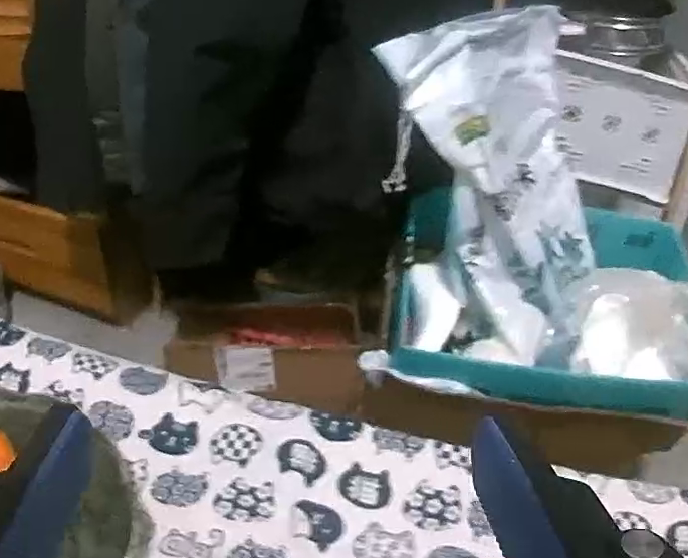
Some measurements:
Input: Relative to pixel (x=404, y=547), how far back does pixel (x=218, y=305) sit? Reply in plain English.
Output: 504 mm more distance.
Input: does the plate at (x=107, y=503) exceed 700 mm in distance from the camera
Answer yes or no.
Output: No.
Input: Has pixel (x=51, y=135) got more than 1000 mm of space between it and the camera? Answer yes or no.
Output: No.
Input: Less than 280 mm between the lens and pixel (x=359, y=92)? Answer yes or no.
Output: No.
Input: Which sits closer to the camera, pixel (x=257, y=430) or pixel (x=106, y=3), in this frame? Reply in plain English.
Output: Looks like pixel (x=257, y=430).
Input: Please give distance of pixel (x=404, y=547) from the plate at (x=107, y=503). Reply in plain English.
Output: roughly 205 mm
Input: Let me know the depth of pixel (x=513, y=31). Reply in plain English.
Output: Looks like 567 mm.
